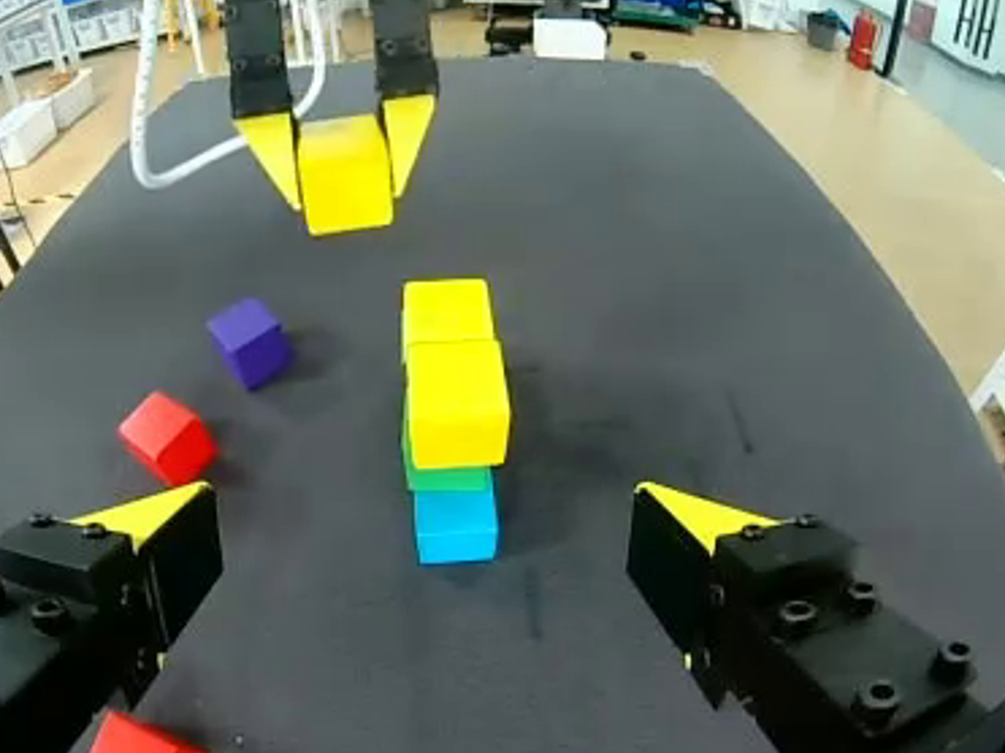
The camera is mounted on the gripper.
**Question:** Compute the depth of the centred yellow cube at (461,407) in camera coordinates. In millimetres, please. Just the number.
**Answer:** 167

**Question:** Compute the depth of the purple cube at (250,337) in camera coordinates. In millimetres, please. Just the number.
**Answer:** 274

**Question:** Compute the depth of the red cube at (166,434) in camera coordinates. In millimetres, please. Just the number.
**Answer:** 229

